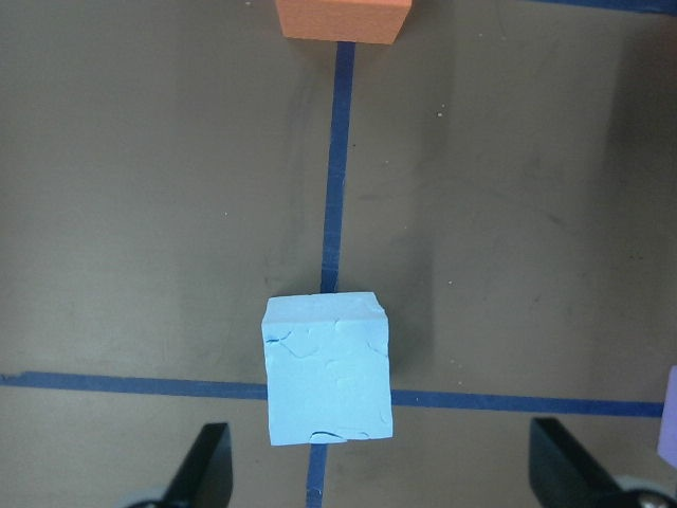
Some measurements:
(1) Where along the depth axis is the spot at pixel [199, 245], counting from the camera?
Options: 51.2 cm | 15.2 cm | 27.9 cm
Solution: 27.9 cm
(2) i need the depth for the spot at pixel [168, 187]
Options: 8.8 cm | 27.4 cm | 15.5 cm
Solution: 27.4 cm
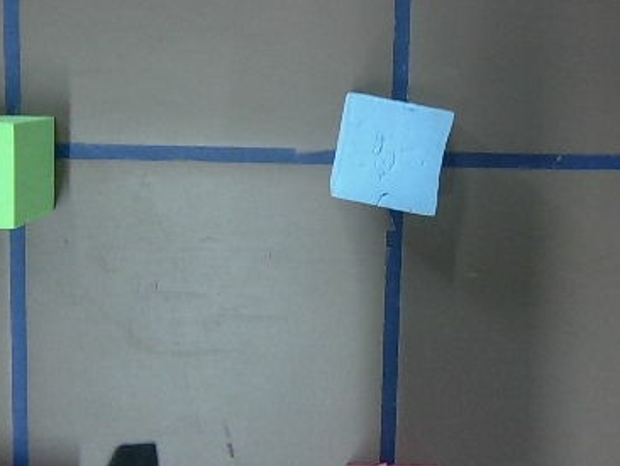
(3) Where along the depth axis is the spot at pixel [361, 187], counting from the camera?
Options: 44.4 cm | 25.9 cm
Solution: 44.4 cm
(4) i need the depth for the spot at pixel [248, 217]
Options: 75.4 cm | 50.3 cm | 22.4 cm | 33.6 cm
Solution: 50.3 cm
